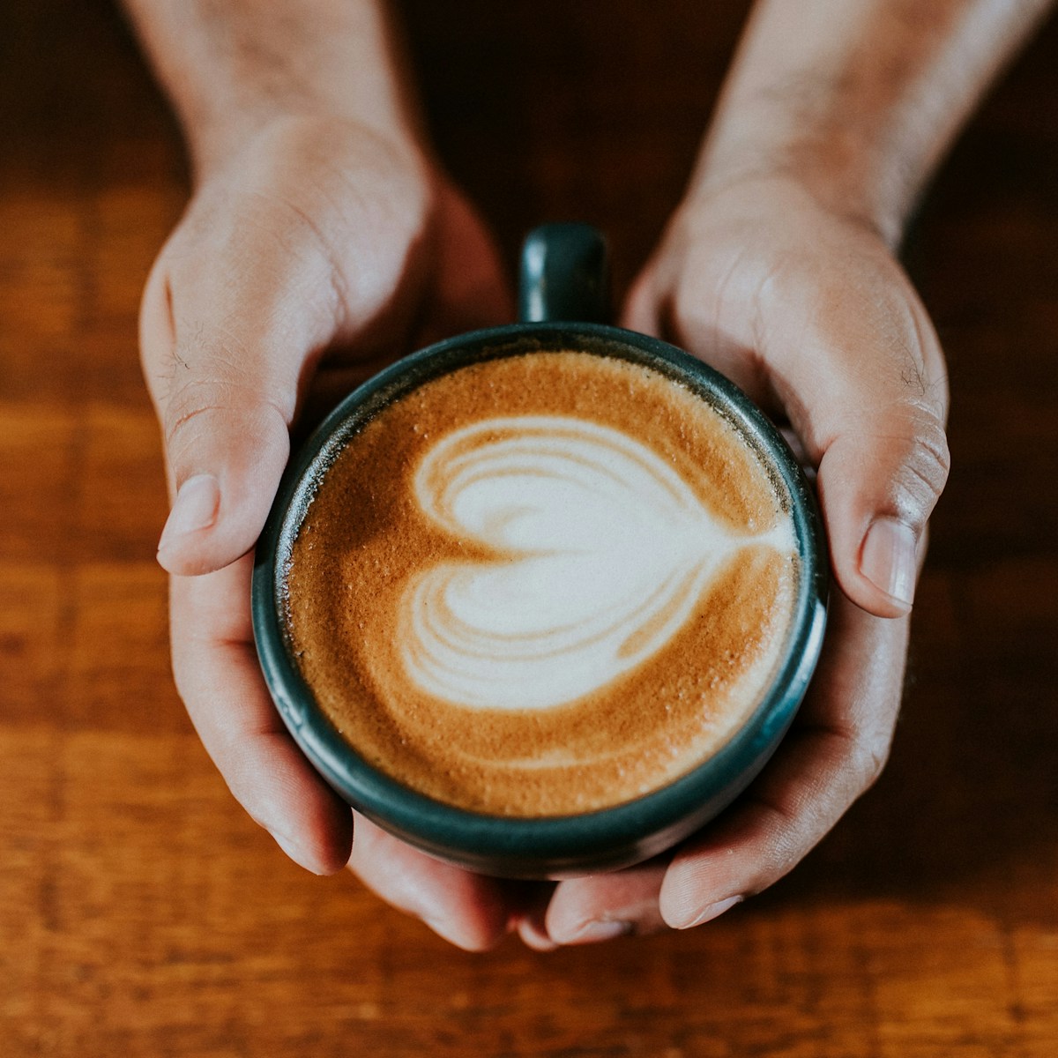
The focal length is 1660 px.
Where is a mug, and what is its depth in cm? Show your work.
Pixel: (586, 832)
Endpoints: (528, 875), (560, 224)
Span in pixels = √((560 − 528)² + (875 − 224)²) = 652 px
Actual span ≈ 11.8 cm
Distance from the camera = focal length × actual span / span in pixels = 1660 × 11.8 / 652 = 30.0 cm
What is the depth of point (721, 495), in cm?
32.1
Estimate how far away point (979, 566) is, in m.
0.386
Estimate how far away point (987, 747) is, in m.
0.365
